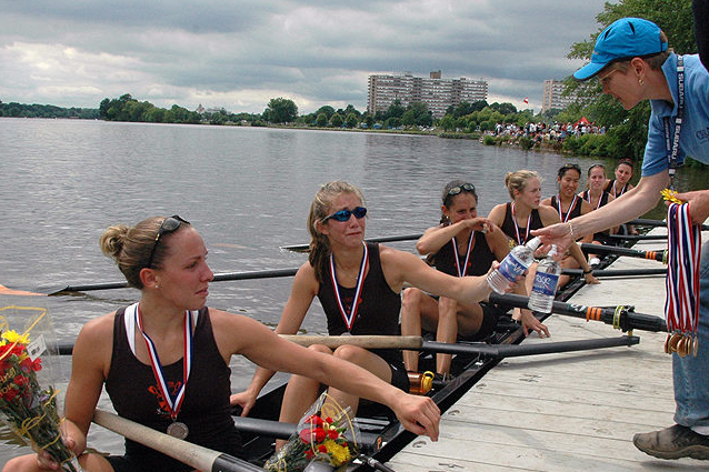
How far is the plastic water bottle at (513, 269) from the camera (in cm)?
375.0
